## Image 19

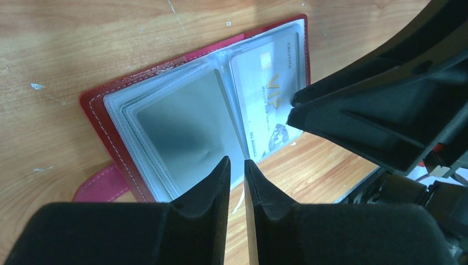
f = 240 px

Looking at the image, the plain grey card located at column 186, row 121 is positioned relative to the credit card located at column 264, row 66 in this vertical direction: down.
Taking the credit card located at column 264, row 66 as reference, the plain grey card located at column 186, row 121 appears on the left side in the photo.
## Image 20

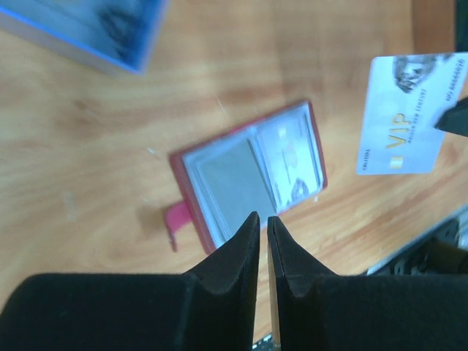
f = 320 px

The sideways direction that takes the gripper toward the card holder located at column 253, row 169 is left.
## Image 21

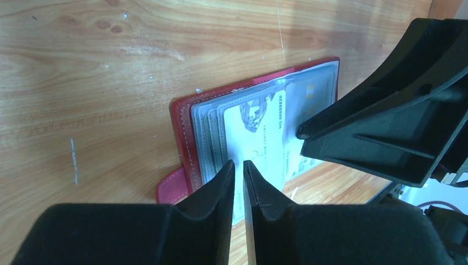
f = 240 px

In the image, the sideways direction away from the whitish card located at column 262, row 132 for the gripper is left.
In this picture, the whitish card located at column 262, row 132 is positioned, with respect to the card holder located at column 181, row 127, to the right.
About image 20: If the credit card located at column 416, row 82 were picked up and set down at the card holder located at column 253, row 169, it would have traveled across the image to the left.
